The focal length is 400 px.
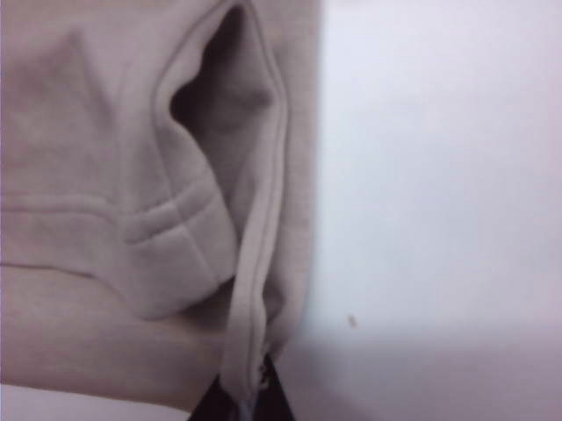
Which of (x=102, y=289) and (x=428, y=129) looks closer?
(x=428, y=129)

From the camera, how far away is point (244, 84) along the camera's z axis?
11.3cm

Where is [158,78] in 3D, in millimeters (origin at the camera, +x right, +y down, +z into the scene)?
(-35, -36, 111)

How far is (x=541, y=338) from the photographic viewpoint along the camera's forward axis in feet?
0.315

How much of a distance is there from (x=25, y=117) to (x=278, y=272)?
101 mm

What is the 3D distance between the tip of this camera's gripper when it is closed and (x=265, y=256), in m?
0.029

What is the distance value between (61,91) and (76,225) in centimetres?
4.5

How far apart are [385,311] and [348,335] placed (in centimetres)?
1.3

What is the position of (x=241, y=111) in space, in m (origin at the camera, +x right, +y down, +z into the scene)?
(-0.013, -0.028, 0.115)

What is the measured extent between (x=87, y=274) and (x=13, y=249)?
0.030 meters

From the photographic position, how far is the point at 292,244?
114 millimetres

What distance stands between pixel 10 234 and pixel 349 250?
0.122 metres

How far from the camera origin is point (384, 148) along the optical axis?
0.340ft

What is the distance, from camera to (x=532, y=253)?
0.313 ft

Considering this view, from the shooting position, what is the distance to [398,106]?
102 millimetres

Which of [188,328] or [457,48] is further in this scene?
[188,328]

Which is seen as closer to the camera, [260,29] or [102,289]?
[260,29]

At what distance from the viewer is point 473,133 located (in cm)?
9.7

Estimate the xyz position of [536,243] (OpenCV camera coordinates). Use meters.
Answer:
(0.059, 0.008, 0.095)

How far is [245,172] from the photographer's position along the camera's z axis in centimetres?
11.6

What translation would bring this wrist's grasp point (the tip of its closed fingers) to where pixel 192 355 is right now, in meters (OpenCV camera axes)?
(-0.020, 0.009, 0.030)

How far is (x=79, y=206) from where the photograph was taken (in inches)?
5.36

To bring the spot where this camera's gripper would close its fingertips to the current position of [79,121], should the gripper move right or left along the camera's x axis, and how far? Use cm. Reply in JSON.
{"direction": "left", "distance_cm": 5.8}

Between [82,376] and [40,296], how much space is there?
3.2 cm
